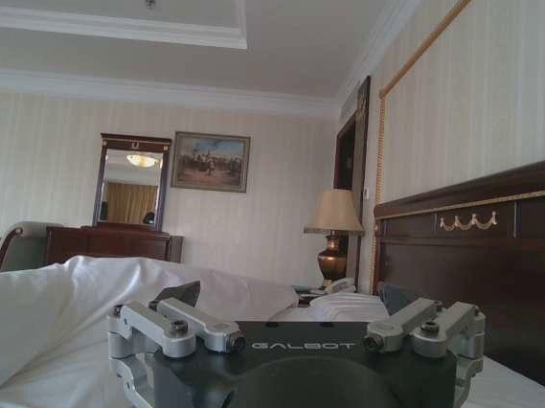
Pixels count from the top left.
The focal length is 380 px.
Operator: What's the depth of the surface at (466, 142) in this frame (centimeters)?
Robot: 136.8
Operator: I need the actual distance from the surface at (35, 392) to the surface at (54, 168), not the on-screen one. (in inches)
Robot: 151.2
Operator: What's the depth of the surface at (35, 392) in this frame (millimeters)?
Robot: 586
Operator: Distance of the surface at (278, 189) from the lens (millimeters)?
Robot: 3918
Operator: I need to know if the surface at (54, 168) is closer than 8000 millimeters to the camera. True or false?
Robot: true
